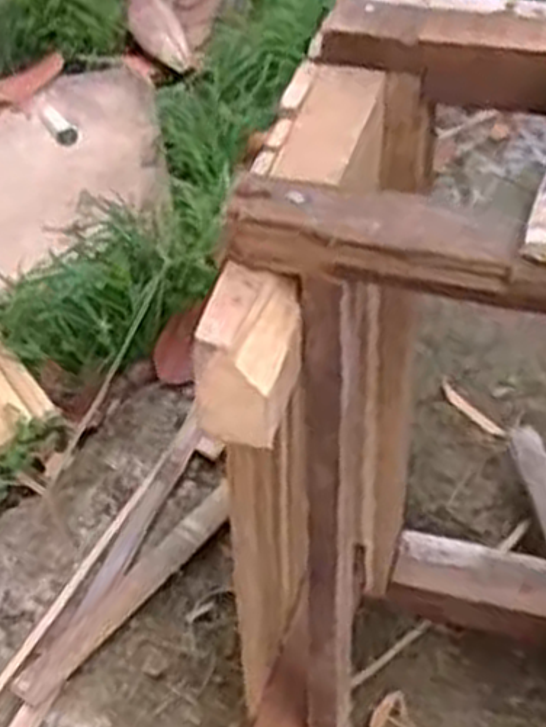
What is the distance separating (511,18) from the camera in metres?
0.630

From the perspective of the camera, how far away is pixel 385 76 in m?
0.630

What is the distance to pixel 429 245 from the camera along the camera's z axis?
0.480 metres

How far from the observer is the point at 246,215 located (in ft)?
1.622

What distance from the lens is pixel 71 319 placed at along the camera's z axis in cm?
112.6

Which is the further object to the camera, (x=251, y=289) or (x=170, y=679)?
(x=170, y=679)

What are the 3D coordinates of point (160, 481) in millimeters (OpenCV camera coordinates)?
(-103, 107, 1036)

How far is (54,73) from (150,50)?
0.445 ft

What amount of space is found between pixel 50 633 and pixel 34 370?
0.310 m

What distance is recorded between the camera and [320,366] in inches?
21.32

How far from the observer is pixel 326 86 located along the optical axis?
626 mm

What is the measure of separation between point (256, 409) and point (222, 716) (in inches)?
17.95

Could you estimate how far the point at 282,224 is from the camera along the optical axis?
0.486 meters

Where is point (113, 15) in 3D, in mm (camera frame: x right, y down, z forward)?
(-225, -486, 1655)

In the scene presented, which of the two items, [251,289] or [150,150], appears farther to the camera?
[150,150]

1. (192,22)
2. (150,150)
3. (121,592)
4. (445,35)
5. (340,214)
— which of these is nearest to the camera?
(340,214)

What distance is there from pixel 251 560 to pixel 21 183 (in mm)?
871

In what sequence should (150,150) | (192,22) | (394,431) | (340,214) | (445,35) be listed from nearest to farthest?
1. (340,214)
2. (445,35)
3. (394,431)
4. (150,150)
5. (192,22)

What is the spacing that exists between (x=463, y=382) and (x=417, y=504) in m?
0.164

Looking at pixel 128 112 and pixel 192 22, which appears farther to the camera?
pixel 192 22

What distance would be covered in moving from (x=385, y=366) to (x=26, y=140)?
0.842 m

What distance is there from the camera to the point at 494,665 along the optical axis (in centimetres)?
89.3

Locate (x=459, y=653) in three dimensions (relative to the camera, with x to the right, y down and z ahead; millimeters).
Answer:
(148, 230, 899)
